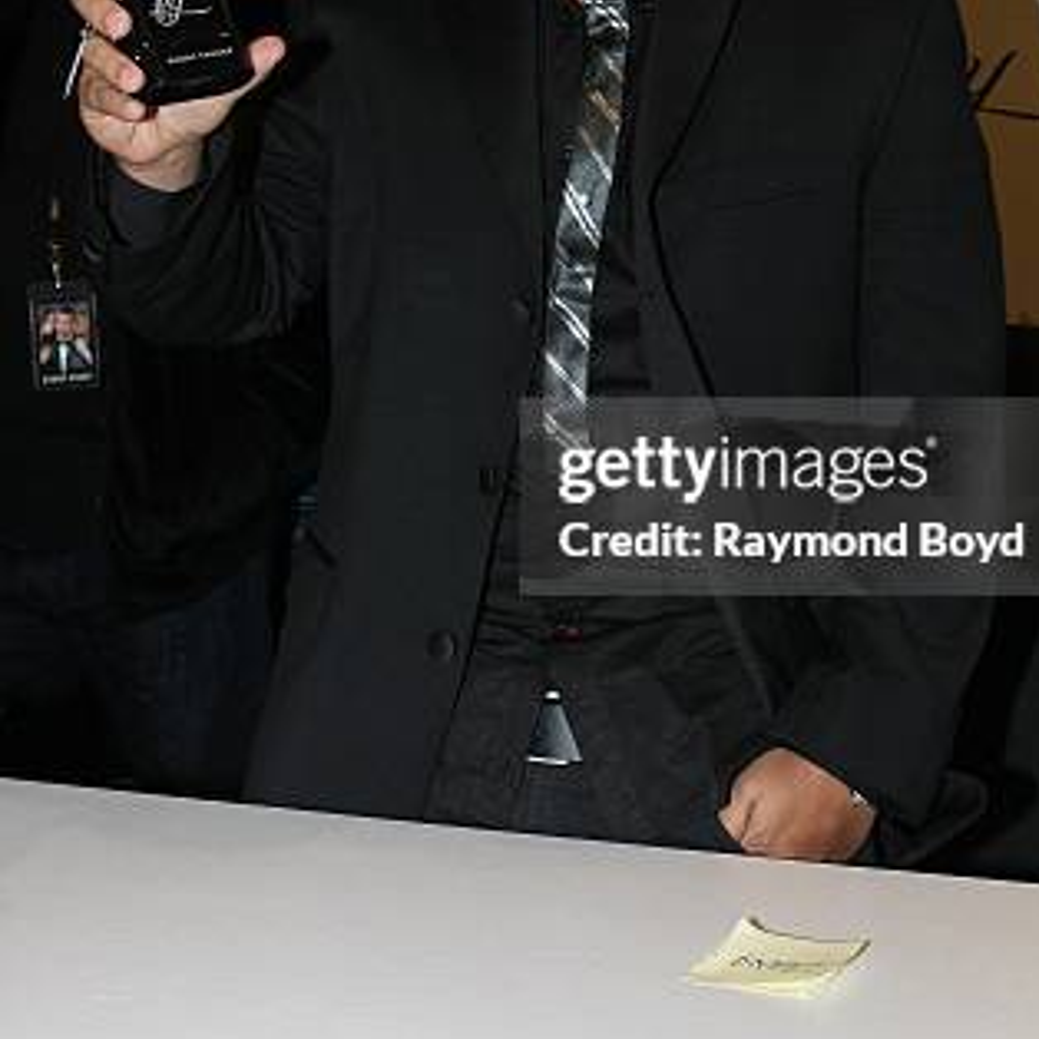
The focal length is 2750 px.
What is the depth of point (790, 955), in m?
1.47
